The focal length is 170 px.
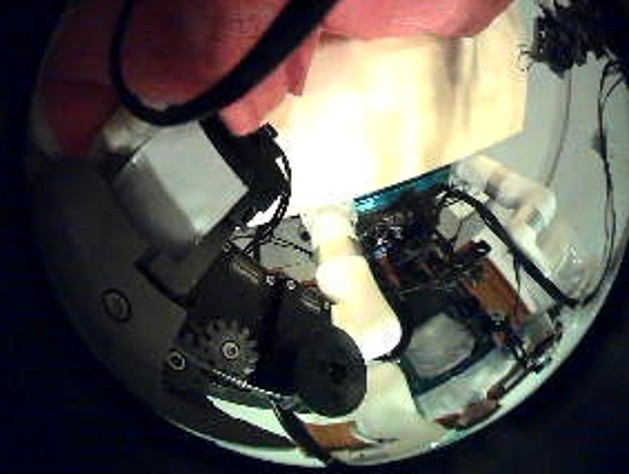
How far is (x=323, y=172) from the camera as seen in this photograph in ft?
0.952

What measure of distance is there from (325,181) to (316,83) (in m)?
0.176

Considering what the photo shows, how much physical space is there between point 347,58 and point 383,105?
10.0 centimetres

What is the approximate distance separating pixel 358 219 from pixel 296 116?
0.332m

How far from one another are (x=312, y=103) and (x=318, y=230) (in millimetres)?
237

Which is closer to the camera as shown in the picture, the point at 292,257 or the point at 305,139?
the point at 305,139

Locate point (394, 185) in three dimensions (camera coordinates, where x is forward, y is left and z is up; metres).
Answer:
(0.395, -0.207, 0.119)

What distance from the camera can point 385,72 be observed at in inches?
6.13

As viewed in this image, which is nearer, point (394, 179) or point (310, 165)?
point (310, 165)

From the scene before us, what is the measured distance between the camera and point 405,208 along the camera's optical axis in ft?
1.452

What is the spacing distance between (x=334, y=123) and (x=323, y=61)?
0.329ft

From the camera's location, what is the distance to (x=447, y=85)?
16.5 centimetres

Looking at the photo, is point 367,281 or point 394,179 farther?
point 394,179

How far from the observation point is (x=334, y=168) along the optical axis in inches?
11.24

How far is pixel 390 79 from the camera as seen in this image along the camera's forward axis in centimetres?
16.4

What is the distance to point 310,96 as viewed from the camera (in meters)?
0.184

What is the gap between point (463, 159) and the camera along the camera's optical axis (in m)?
0.337

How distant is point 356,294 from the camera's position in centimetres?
25.2

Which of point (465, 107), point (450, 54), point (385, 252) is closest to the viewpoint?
point (450, 54)

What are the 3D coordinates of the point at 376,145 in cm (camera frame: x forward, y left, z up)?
(25.8, -11.4, 15.6)

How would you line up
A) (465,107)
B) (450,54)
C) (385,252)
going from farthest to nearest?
(385,252), (465,107), (450,54)

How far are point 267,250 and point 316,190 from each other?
50.8cm

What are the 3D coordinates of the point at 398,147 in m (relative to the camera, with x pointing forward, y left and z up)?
(0.266, -0.165, 0.158)
